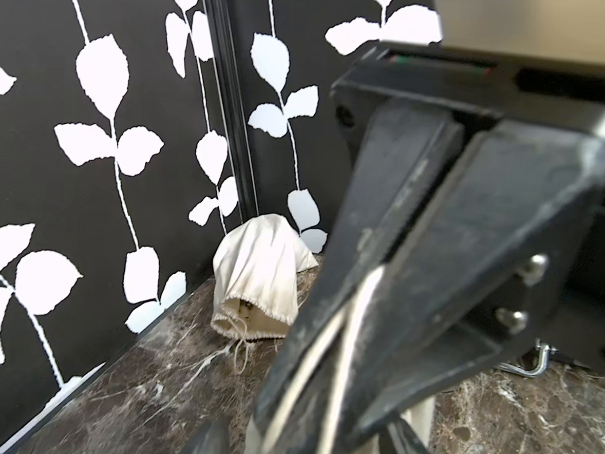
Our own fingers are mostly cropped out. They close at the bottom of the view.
gripper cam: up or down to line up with the drawstring at pixel (351, 349)?

up

Relative to my fingertips, how far to the side is the drawstring at pixel (351, 349) (metres)?

right: 0.009

Guess how far the drawstring at pixel (351, 349) is from the lens. (Unit: metres)

0.067

